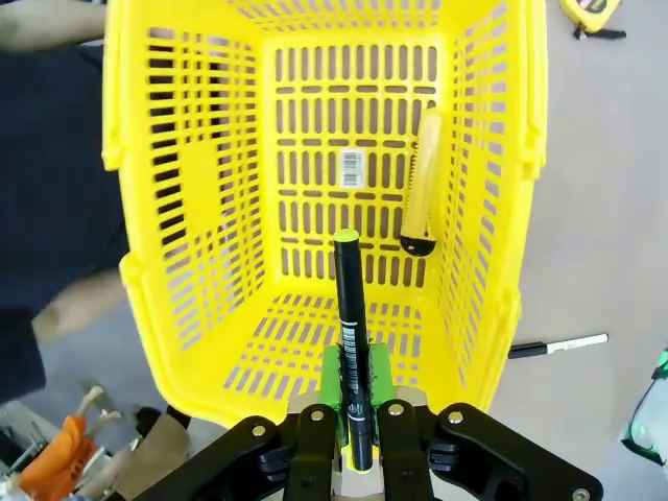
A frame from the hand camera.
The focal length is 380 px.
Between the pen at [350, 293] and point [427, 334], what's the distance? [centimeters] Around 24.4 cm.
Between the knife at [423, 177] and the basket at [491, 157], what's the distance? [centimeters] Around 13.6 cm.
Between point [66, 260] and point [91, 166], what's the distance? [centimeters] Around 10.9 cm.
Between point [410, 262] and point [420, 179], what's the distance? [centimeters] Around 9.3 cm.
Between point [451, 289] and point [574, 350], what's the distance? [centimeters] Around 22.7 cm.
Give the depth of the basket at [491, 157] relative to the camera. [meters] Around 0.209 m.
